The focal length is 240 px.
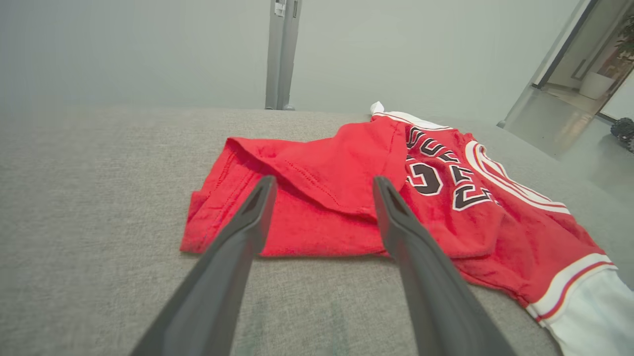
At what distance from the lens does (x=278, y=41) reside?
597 mm

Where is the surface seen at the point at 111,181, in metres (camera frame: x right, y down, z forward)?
(-0.173, 0.009, 0.198)

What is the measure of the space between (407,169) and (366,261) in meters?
0.132

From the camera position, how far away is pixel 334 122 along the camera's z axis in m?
0.384

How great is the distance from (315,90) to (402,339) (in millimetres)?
664

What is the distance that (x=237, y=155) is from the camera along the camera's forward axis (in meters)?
0.226

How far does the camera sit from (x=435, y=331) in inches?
2.12

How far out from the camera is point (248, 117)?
0.352 meters

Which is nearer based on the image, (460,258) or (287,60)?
(460,258)

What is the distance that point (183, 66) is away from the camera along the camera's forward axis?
1.830 feet

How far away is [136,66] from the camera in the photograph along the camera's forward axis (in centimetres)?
52.9

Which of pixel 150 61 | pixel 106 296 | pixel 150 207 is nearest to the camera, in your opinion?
pixel 106 296

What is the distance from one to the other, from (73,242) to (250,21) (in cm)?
55.9

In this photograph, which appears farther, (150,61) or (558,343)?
(150,61)

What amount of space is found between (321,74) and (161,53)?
0.395 m

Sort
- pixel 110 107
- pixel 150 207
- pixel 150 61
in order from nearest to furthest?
pixel 150 207 → pixel 110 107 → pixel 150 61

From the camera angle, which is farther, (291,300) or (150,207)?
(150,207)

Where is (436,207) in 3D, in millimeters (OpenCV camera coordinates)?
(118, 37, 235)

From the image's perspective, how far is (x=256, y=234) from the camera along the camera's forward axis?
0.081 m

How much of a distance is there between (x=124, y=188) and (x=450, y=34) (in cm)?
90.4

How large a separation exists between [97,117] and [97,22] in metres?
0.349

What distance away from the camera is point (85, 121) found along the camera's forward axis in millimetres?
266

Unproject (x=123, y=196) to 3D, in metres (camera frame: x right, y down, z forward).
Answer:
(-0.154, 0.021, 0.188)
